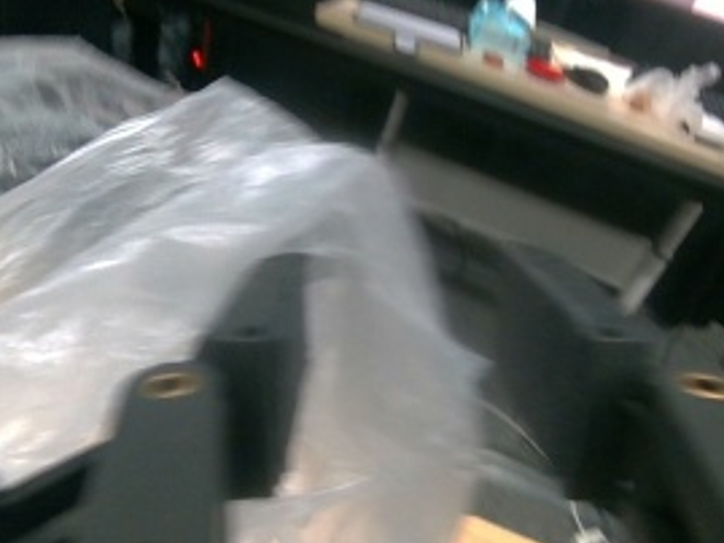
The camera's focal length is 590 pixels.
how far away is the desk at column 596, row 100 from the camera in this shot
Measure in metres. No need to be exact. The depth of the desk at column 596, row 100 is 1.01m.
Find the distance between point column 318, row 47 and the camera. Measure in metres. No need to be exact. Point column 318, row 47 lies at roughly 0.89m from the camera.
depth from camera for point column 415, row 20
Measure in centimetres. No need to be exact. Point column 415, row 20 lies at roughly 111cm from the camera.
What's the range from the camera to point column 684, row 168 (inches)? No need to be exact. The range from the camera to point column 684, row 168 is 34in.
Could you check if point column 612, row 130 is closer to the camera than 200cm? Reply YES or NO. YES.
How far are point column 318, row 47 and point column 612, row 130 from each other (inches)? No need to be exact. From point column 318, row 47 to point column 612, row 130 it is 19in.
